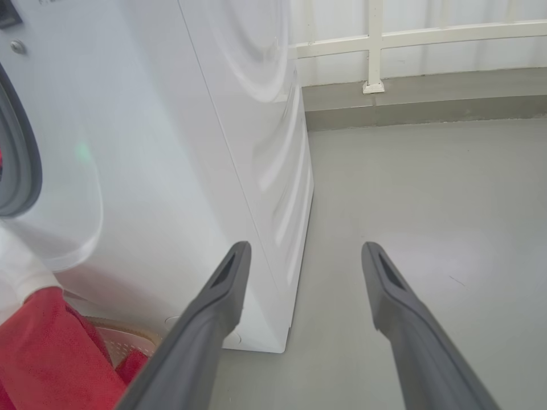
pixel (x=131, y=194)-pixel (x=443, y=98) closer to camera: pixel (x=131, y=194)
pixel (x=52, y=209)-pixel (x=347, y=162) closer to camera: pixel (x=52, y=209)
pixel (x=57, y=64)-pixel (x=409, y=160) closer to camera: pixel (x=57, y=64)
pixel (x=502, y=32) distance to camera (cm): 79.7
